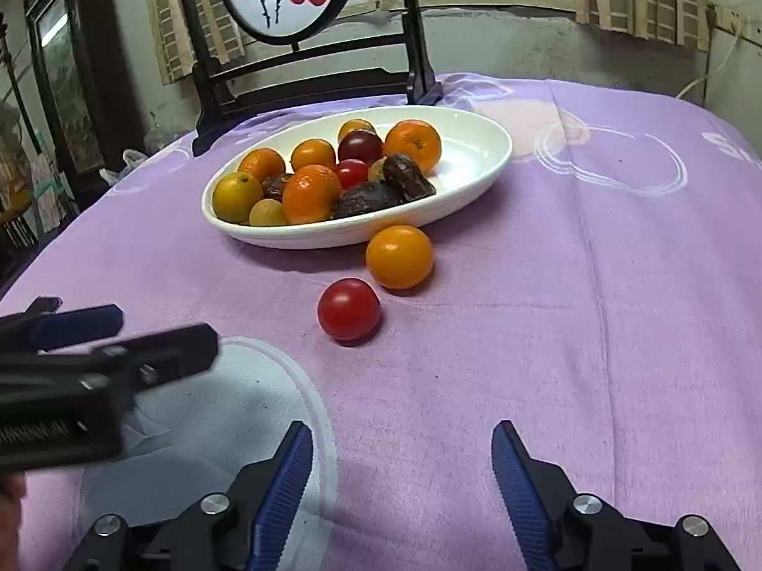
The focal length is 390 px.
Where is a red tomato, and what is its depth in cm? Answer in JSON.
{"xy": [350, 306], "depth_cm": 18.4}
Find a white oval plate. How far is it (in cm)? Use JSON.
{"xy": [476, 144], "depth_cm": 31.0}
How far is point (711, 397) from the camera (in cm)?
13.7
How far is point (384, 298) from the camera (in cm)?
21.3
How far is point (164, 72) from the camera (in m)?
0.884
